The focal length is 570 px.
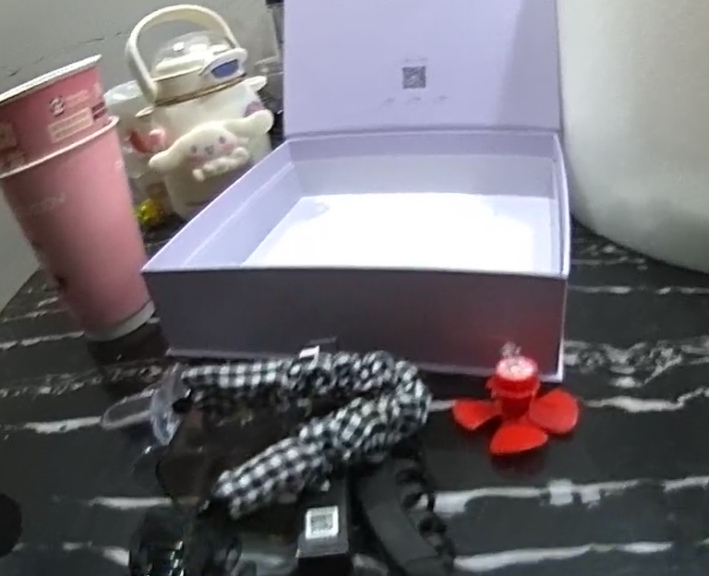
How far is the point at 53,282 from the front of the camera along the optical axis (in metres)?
0.333

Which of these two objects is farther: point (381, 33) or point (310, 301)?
point (381, 33)

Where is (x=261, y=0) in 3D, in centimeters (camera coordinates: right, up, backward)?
(-11.0, 35.5, -62.3)

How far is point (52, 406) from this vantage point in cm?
30.8

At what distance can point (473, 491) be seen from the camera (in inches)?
8.36

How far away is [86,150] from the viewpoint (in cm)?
29.6

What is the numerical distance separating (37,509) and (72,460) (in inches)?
1.34

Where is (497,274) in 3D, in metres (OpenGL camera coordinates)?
(0.061, 0.007, -0.241)

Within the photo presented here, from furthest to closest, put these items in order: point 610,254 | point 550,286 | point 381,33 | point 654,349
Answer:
point 381,33 > point 610,254 > point 654,349 > point 550,286

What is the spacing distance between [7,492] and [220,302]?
0.513 ft

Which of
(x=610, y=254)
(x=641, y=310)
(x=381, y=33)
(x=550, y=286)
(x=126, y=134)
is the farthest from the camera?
(x=126, y=134)

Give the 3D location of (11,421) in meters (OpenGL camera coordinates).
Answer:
(-0.216, -0.072, -0.303)

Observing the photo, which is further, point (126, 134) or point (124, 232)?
point (126, 134)

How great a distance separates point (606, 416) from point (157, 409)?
20.9 cm

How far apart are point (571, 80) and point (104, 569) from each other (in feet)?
1.381

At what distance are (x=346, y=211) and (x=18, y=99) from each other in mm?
267

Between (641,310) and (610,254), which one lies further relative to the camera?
(610,254)

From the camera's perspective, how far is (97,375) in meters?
0.327

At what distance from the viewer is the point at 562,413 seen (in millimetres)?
232

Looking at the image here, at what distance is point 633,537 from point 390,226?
289mm

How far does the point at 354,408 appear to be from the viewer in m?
0.201

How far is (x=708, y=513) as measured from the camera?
181 millimetres

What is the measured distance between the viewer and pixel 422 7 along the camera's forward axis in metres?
0.424
